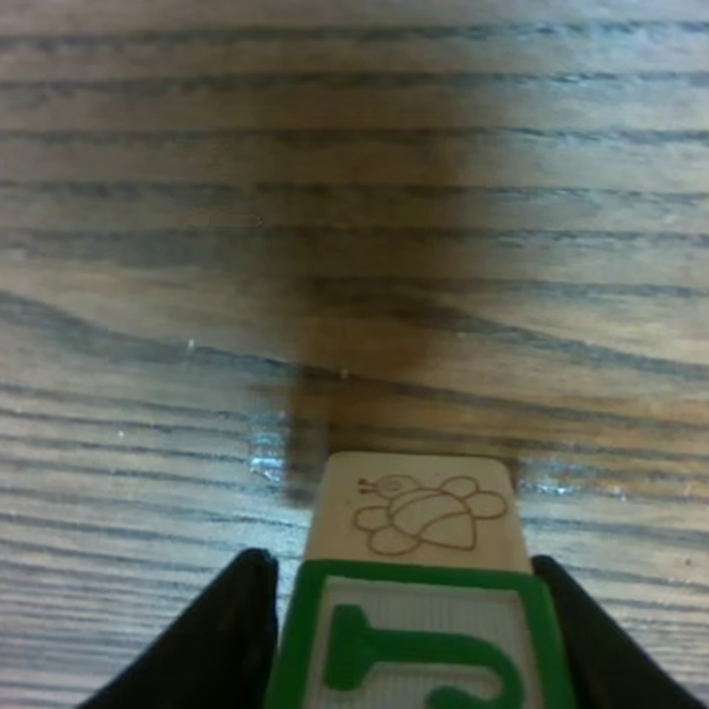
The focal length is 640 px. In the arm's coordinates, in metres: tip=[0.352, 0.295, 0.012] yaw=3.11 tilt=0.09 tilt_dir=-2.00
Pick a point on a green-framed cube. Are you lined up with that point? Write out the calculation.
Green-framed cube: at (414, 660)
Spot straight below the gripper: (413, 520)
Error right in the picture ≈ 0.000 m
Error up in the picture ≈ 0.013 m (measured parallel to the ground, though from here the point appears below the landing spot)
Picture right, in the arm's axes = (cos(yaw), sin(yaw)) = (cos(3.11), sin(3.11)) = (-1.000, 0.032)
Picture up, in the arm's axes = (-sin(yaw), cos(yaw)) = (-0.032, -1.000)
Move = error right * picture right + error up * picture up = 0.000 * (-1.000, 0.032) + 0.013 * (-0.032, -1.000) = (0.000, -0.013) m
Goal = tip + move = (0.352, 0.295) + (0.000, -0.013) = (0.352, 0.282) m
Distance to move = sqrt(0.000^2 + (-0.013)^2) = 0.013 m
Lined up (within 0.02 m)? 0.013 < 0.02, so yes
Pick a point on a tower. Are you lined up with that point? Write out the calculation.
Tower: at (422, 507)
Spot straight below the gripper: (413, 520)
Error right in the picture ≈ 0.002 m
Error up in the picture ≈ 0.013 m
Picture right, in the arm's axes = (cos(yaw), sin(yaw)) = (cos(3.11), sin(3.11)) = (-1.000, 0.032)
Picture up, in the arm's axes = (-sin(yaw), cos(yaw)) = (-0.032, -1.000)
Move = error right * picture right + error up * picture up = 0.002 * (-1.000, 0.032) + 0.013 * (-0.032, -1.000) = (-0.002, -0.013) m
Goal = tip + move = (0.352, 0.295) + (-0.002, -0.013) = (0.350, 0.282) m
Distance to move = sqrt((-0.002)^2 + (-0.013)^2) = 0.013 m
Lined up (within 0.02 m)? 0.013 < 0.02, so yes
